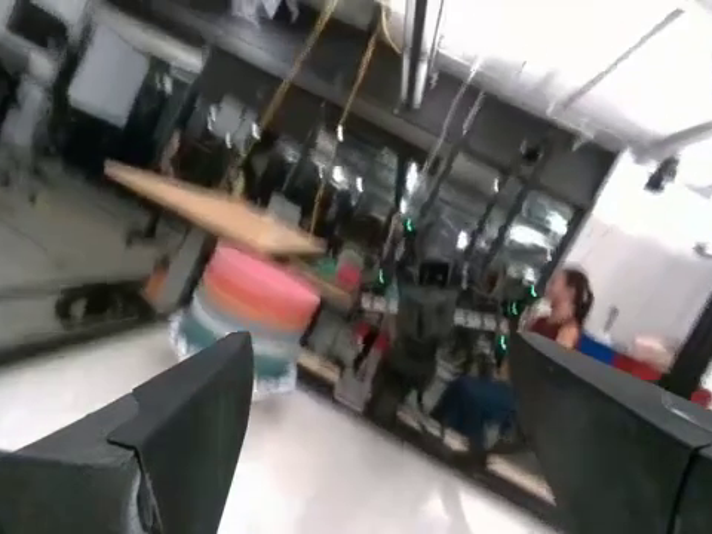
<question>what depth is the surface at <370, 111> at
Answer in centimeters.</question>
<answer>396.7 centimeters</answer>
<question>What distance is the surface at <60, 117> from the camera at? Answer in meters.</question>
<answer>3.548 meters</answer>
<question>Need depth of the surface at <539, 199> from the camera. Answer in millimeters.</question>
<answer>4107 millimeters</answer>
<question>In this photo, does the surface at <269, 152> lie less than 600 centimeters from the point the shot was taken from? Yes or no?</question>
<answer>yes</answer>
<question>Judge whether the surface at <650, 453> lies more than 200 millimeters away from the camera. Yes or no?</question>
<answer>no</answer>
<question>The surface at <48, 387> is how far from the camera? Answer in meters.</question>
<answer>0.442 meters</answer>
